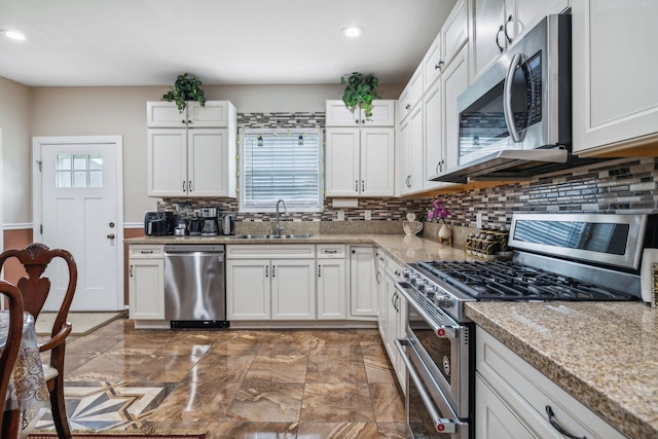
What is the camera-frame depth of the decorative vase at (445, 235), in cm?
291.0
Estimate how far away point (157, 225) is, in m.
3.799
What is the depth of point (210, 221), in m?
3.906
